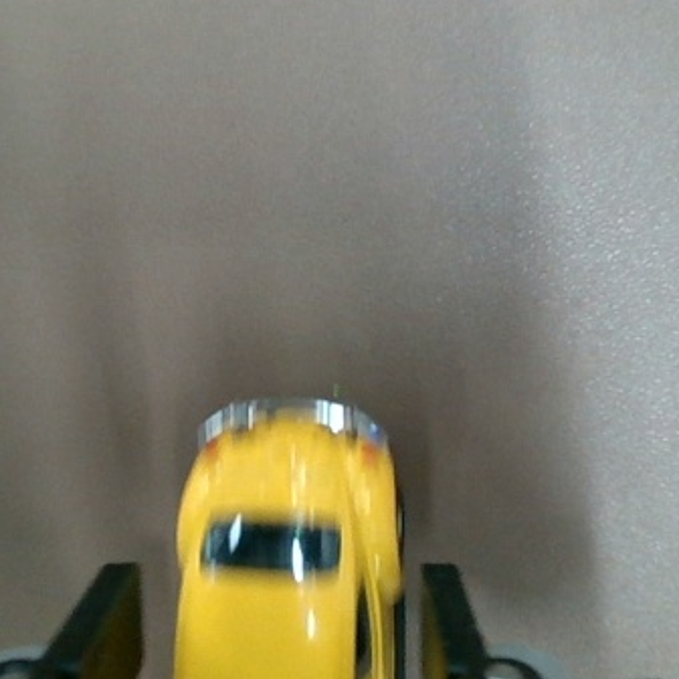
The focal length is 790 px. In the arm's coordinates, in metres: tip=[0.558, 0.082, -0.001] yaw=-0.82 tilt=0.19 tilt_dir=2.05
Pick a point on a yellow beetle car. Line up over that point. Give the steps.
Yellow beetle car: pixel (287, 657)
Going straight down, the gripper lands at: (278, 599)
Error right in the image ≈ 0.010 m
Error up in the image ≈ 0.005 m, after correcting for the viewing angle (in raw pixels, the point is below the landing spot)
Image right, in the arm's axes = (cos(yaw), sin(yaw)) = (cos(-0.82), sin(-0.82)) = (0.682, -0.731)
Image up, in the arm's axes = (-sin(yaw), cos(yaw)) = (0.731, 0.682)
Move = error right · image right + error up · image up = 0.010 · (0.682, -0.731) + 0.005 · (0.731, 0.682) = (0.010, -0.004) m
Target = tip + move = (0.558, 0.082) + (0.010, -0.004) = (0.568, 0.078) m
Distance to move = √(0.010² + (-0.004)²) = 0.011 m
Lined up before moving (within 0.02 m)? 0.011 < 0.02, so yes
